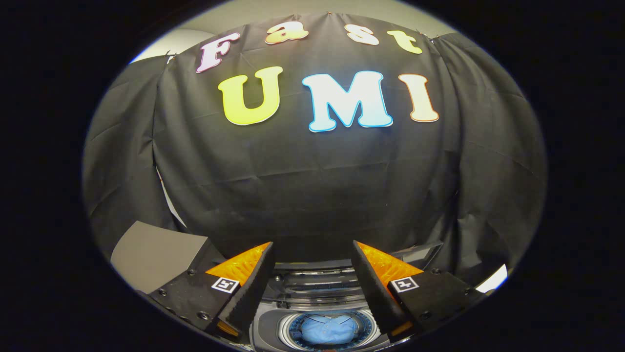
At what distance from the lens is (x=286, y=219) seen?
2.376 ft

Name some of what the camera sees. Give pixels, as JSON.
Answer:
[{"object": "blue clothes", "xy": [328, 328]}, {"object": "washing machine", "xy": [266, 324]}]

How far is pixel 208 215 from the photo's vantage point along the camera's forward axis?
0.679 m

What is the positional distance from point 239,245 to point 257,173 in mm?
527

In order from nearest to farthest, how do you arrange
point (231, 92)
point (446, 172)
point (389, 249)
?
point (231, 92) < point (446, 172) < point (389, 249)

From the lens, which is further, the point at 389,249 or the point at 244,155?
the point at 389,249

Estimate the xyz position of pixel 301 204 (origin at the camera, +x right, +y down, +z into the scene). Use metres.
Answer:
(-0.072, 0.131, 0.696)

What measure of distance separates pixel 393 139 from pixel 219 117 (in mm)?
764

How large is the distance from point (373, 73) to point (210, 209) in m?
1.062

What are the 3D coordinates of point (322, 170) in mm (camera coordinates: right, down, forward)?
(24, -38, 639)

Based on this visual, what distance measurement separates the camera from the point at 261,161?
24.96 inches

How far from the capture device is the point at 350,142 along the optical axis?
588 millimetres

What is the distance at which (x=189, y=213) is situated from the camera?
25.26 inches

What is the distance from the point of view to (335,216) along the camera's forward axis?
71.4 cm

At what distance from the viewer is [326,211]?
0.705 m

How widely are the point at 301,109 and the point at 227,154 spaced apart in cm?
38.8

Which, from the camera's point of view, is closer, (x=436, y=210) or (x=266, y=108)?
(x=266, y=108)

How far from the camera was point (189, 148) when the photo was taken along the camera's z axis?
0.556 meters
